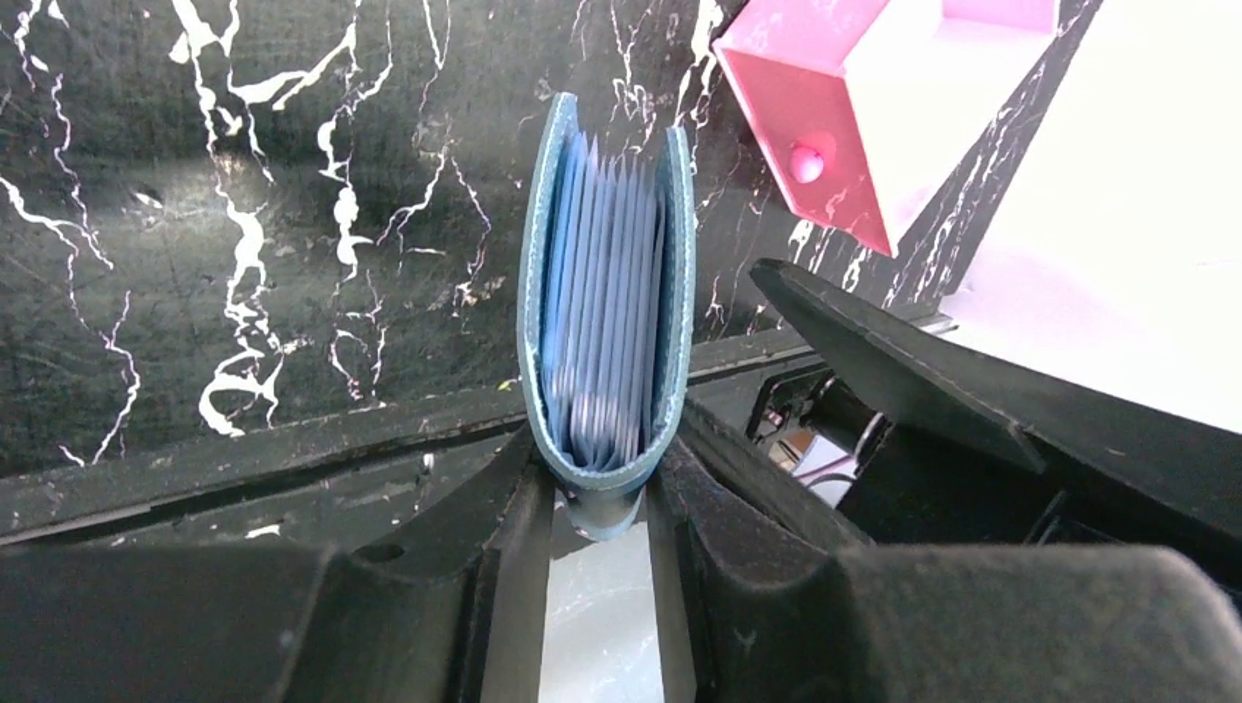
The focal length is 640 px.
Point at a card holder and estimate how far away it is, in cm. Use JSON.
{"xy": [605, 281], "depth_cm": 11.1}
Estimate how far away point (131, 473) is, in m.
0.23
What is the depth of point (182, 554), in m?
0.03
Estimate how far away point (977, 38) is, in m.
0.39
